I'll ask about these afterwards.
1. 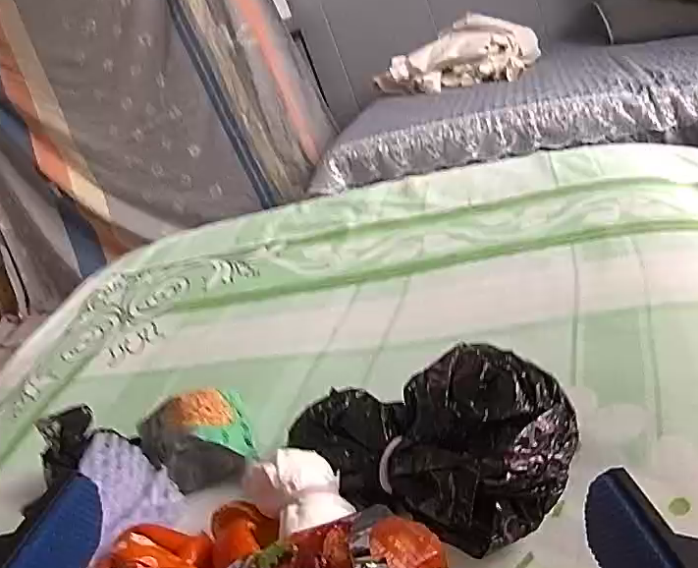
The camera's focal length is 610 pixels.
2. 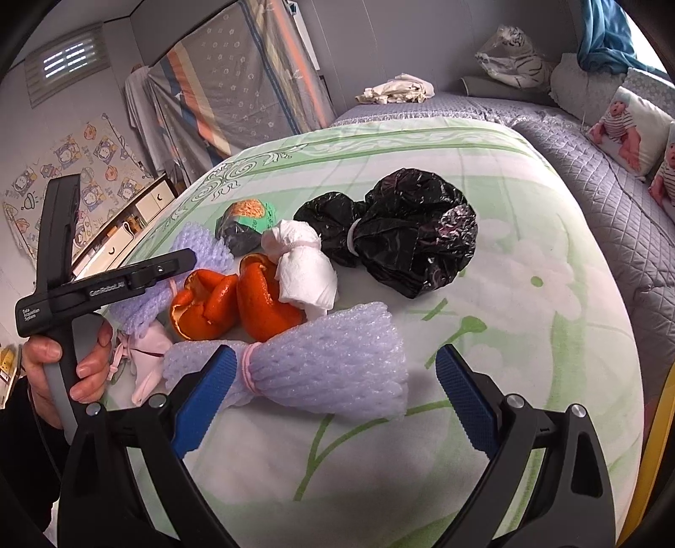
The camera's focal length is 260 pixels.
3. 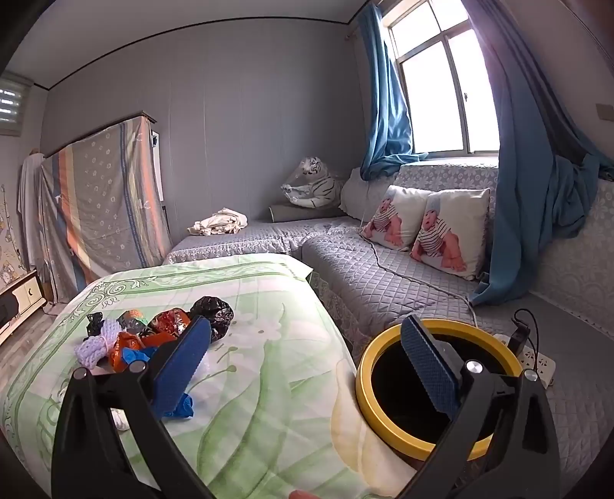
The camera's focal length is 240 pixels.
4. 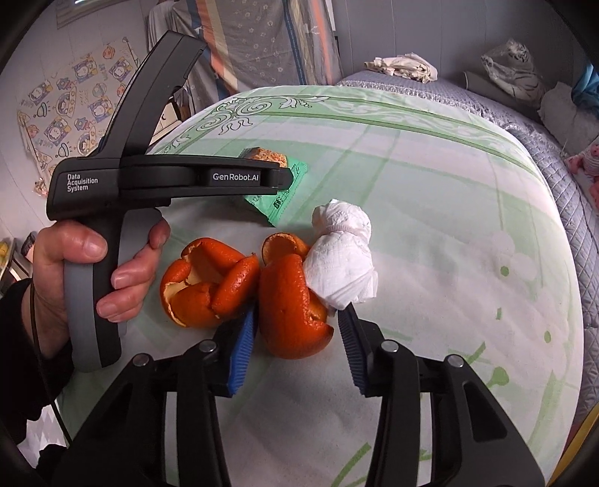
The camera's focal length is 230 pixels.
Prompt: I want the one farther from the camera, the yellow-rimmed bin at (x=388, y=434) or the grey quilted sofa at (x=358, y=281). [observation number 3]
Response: The grey quilted sofa

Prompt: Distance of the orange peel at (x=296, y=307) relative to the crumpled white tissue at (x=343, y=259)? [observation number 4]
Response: 32 mm

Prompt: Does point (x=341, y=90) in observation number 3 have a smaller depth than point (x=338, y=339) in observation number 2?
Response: No

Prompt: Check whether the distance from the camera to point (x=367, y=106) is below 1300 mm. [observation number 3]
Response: No

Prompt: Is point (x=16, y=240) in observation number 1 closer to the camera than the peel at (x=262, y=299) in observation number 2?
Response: No

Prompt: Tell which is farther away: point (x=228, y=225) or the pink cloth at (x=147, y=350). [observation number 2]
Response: Point (x=228, y=225)

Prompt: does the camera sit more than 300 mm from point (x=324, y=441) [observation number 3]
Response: No

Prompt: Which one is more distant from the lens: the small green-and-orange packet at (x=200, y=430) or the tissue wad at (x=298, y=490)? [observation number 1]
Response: The small green-and-orange packet

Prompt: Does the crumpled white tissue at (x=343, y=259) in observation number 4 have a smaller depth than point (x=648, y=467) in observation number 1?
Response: Yes

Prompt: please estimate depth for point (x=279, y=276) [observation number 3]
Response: 589 mm

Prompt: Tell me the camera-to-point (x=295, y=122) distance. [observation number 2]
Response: 1641 mm

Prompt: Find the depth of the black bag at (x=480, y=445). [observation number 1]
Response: 237 mm

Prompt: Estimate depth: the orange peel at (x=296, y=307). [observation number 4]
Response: 98 mm

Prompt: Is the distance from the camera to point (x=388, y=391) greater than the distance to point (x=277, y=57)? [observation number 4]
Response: No

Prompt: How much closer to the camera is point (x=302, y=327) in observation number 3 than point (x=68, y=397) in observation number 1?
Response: 112 mm

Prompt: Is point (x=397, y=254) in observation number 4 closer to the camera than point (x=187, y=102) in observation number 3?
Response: Yes

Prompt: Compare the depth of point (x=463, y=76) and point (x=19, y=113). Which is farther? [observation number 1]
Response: Point (x=19, y=113)

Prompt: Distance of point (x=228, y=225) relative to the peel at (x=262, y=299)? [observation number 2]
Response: 114 mm

